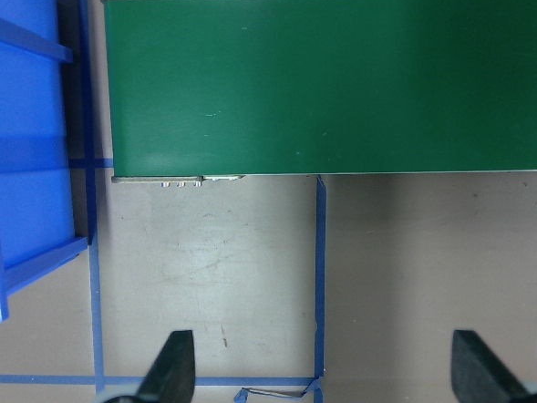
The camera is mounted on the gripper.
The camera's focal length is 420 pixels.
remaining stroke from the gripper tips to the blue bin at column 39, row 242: 215 mm.
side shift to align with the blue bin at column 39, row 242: Left: 242 mm.
